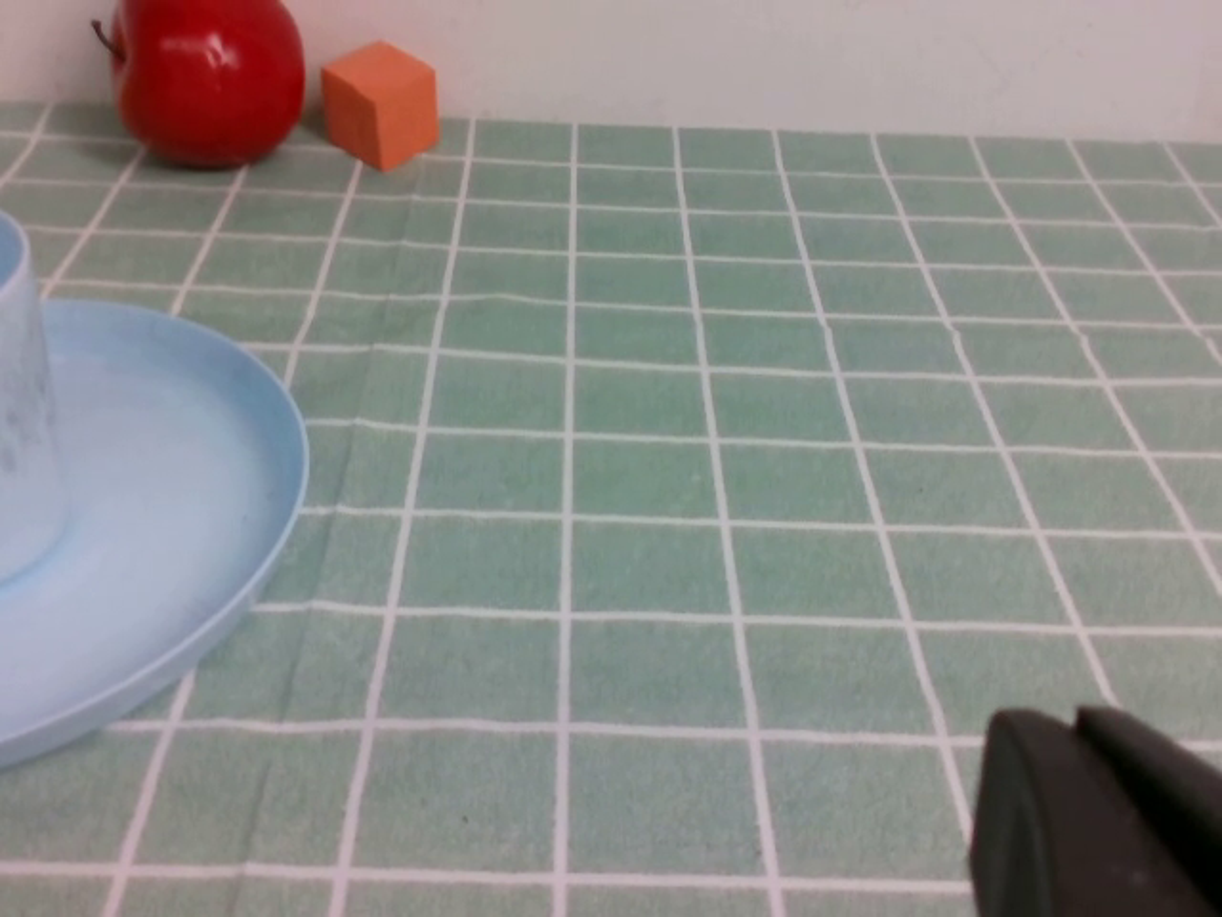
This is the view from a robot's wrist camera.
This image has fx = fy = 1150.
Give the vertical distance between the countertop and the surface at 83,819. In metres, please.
0.000 m.
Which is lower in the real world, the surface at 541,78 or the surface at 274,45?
The surface at 541,78.
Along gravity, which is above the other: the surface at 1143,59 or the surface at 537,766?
The surface at 1143,59.
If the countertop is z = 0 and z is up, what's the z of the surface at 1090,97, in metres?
0.025 m.
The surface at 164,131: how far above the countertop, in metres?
0.023 m.
